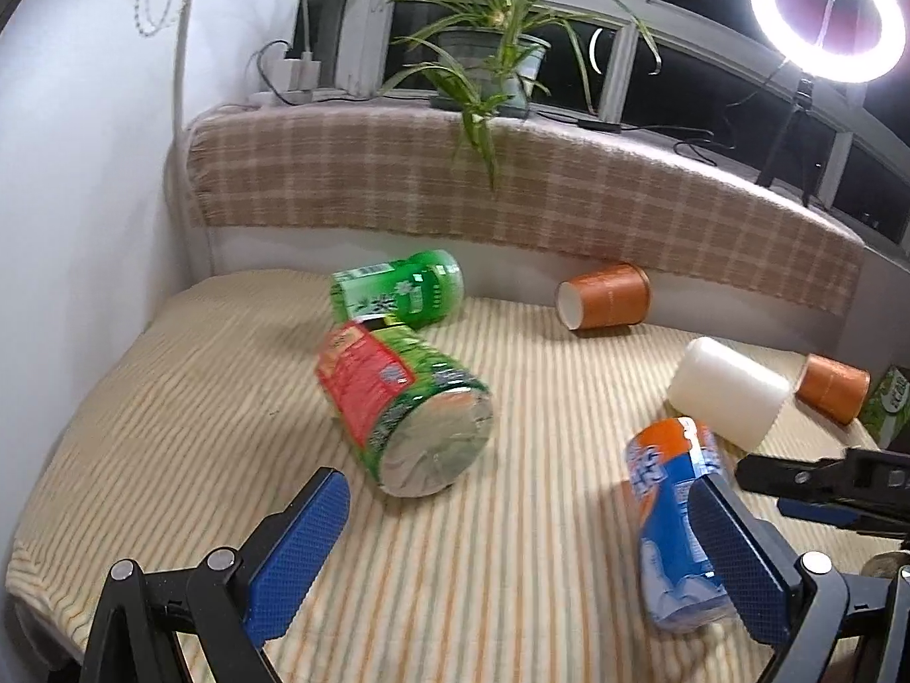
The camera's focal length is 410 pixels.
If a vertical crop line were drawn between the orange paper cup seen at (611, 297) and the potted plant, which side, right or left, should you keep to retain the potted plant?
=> left
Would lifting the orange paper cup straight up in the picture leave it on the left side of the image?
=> no
